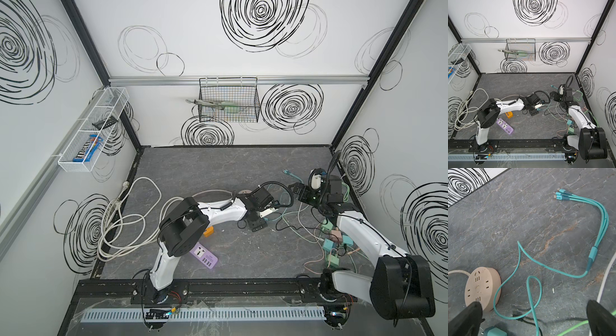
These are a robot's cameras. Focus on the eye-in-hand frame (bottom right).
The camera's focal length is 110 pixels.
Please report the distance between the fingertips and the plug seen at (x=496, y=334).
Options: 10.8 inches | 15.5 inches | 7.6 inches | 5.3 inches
7.6 inches
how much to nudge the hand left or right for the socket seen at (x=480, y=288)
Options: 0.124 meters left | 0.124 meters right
0.124 meters left
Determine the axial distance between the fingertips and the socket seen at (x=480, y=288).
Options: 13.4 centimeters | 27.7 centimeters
13.4 centimeters
